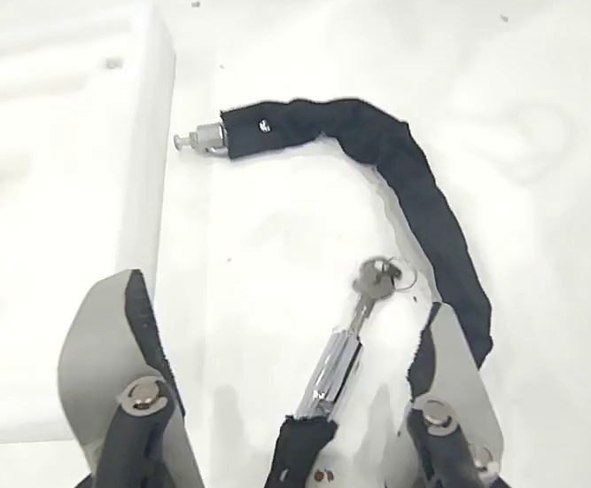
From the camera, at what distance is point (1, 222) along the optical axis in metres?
0.254

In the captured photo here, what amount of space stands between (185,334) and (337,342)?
8.6 centimetres

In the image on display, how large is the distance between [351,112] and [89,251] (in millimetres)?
180

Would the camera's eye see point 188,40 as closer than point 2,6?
Yes

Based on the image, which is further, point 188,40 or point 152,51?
point 188,40

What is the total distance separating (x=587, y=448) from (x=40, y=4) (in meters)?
0.564

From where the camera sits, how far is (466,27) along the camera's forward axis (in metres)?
0.344

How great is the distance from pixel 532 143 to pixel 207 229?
0.707 feet

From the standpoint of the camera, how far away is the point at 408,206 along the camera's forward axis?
252mm

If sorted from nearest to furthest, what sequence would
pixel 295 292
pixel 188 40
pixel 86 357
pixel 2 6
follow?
pixel 86 357 → pixel 295 292 → pixel 188 40 → pixel 2 6

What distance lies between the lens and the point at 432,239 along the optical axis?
0.236 m

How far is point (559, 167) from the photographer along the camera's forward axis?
26.9cm

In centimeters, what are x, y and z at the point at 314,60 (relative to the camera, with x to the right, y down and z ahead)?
(1.5, -13.8, 34.4)

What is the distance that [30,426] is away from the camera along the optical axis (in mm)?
180

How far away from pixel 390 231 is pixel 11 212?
22.8cm

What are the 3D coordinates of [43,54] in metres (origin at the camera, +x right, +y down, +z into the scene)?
(-0.190, -0.143, 0.334)

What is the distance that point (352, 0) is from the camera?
0.377m

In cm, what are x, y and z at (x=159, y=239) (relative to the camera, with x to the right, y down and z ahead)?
(-8.7, -0.3, 27.4)

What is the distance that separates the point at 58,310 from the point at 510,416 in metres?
0.232

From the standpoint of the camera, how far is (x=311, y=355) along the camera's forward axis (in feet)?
0.730

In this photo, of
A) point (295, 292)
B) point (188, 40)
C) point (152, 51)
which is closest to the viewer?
point (295, 292)

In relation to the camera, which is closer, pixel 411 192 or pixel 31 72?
pixel 411 192

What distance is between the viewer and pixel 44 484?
200mm
